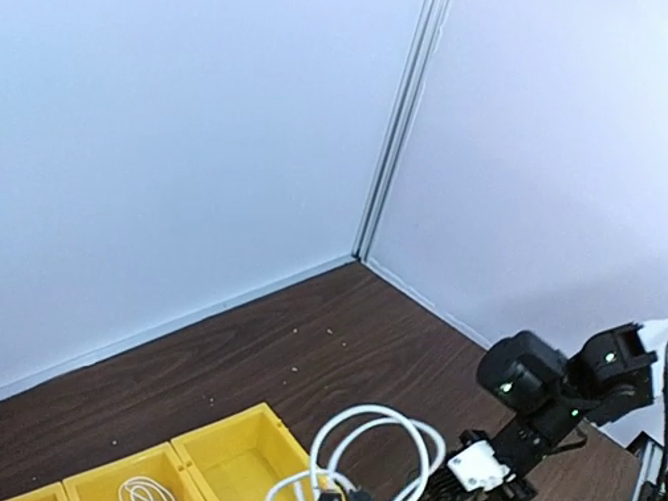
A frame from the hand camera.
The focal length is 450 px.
Input: Need to know if the surface at (374, 383) is further from the camera than the surface at (520, 280). Reply YES or NO.
Output: NO.
Input: If I'm looking through this camera, how far away is the surface at (253, 167)? Roughly is fine. Write numbers in words.
Output: Sixty-six centimetres.
Input: which is nearer, the surface at (168, 84) or the surface at (172, 378)
Output: The surface at (168, 84).
Input: Checking: how far is the surface at (200, 310) from my camera right now? Roughly is fine. Write numbers in words.
Output: Seventy-one centimetres.
Input: What's the distance from my viewpoint to the surface at (607, 20)? Roughly is fine. Write numbers in words.
Output: Fifty-six centimetres.
Input: I want to know how far the surface at (607, 20) is from the surface at (520, 280). Roughly is fine. Write numbers in words.
Output: Forty-eight centimetres.
